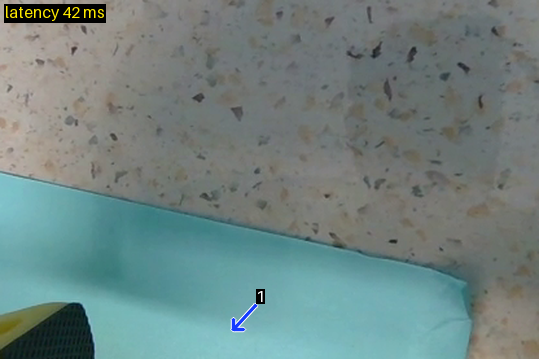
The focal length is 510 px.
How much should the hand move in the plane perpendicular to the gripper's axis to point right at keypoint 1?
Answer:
2.1 centimetres left, 1.0 centimetres down
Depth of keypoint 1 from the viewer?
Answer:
10.6 centimetres
